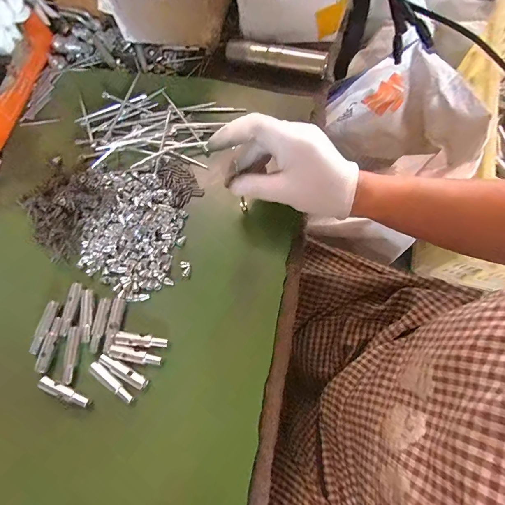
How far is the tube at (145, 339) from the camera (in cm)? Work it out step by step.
Edges: (114, 337), (167, 344)
Actual size ≈ 5.1 cm
Size in pixels = √((167 - 114)² + (344 - 337)²) = 53 px
Focal length ≈ 310 px
Distance from the camera = focal length × actual size / size in pixels = 310 × 5.1 / 53 = 29.8 cm
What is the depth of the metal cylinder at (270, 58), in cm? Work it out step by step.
Edges: (225, 49), (327, 65)
Actual size ≈ 12.5 cm
Size in pixels = √((327 - 225)² + (65 - 49)²) = 103 px
Distance from the camera = focal length × actual size / size in pixels = 310 × 12.5 / 103 = 37.6 cm
